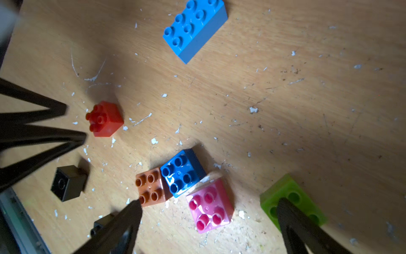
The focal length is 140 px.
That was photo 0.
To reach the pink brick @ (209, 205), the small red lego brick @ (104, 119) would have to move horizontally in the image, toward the right.
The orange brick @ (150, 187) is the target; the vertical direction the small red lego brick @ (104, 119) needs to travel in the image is down.
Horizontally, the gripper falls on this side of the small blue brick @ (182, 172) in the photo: right
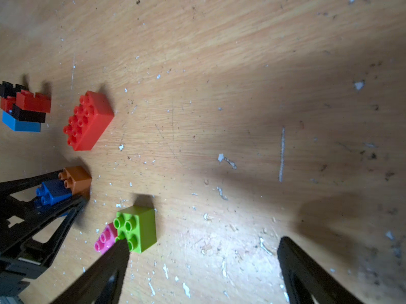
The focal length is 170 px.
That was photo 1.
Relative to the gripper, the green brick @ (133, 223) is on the left.
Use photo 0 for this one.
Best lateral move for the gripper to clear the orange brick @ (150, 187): right.
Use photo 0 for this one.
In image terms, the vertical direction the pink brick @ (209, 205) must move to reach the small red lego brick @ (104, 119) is up.
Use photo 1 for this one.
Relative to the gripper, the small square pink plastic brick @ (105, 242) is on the left.
